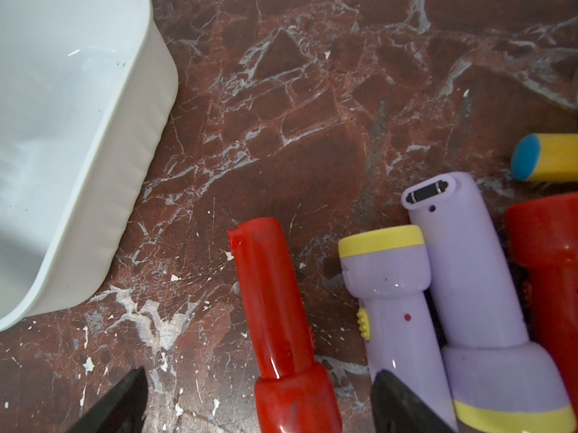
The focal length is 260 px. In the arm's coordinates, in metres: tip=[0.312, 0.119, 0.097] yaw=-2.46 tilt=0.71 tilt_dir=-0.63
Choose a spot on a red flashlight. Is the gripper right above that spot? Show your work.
Red flashlight: at (275, 319)
Where the gripper would land: (279, 349)
Error right in the image ~ -0.002 m
Error up in the image ~ 0.015 m
Image right, in the arm's axes = (cos(yaw), sin(yaw)) = (cos(-2.46), sin(-2.46)) = (-0.777, -0.630)
Image up, in the arm's axes = (-sin(yaw), cos(yaw)) = (0.630, -0.777)
Move = error right * image right + error up * image up = -0.002 * (-0.777, -0.630) + 0.015 * (0.630, -0.777) = (0.011, -0.010) m
Goal = tip + move = (0.312, 0.119) + (0.011, -0.010) = (0.323, 0.109) m
Length of the move = sqrt(0.011**2 + (-0.010)**2) = 0.015 m
Lined up (within 0.02 m)? 0.015 < 0.02, so yes
